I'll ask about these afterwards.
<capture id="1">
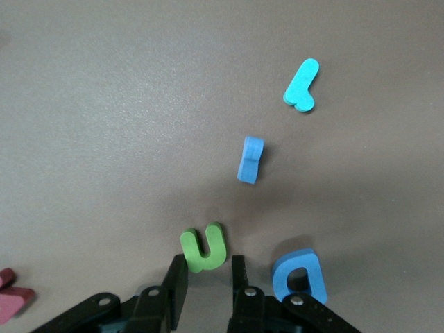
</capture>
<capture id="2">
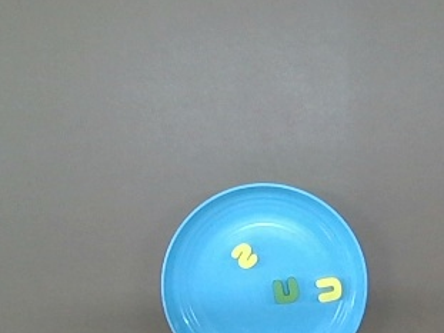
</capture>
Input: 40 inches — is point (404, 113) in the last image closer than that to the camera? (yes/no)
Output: Yes.
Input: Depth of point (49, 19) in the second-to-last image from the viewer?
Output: 5.9 inches.
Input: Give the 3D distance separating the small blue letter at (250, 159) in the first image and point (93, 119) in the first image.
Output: 3.6 inches.
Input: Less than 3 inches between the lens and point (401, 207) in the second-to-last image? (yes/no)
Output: No.
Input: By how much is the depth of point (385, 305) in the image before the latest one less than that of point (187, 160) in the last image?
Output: 15.6 inches.
